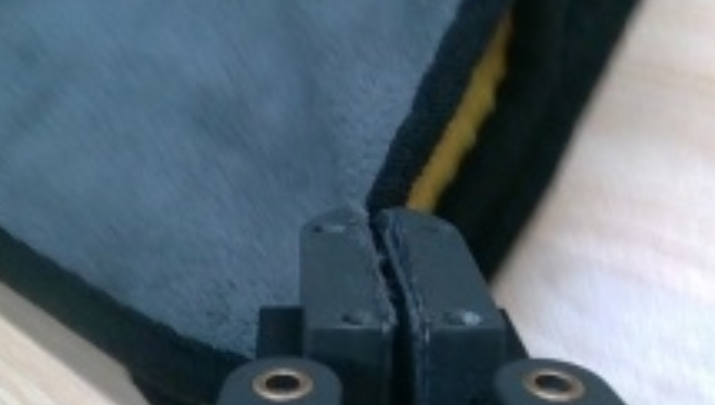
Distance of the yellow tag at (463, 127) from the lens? 13.8 centimetres.
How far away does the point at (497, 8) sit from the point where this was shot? 13.0 centimetres.
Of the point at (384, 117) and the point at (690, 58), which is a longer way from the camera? The point at (690, 58).
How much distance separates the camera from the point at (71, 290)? 15.6 centimetres.
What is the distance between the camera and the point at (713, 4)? 16.1 centimetres.
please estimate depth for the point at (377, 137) 13.2 centimetres.
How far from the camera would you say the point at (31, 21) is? 20.6 centimetres.
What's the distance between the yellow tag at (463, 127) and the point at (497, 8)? 2.2 centimetres.
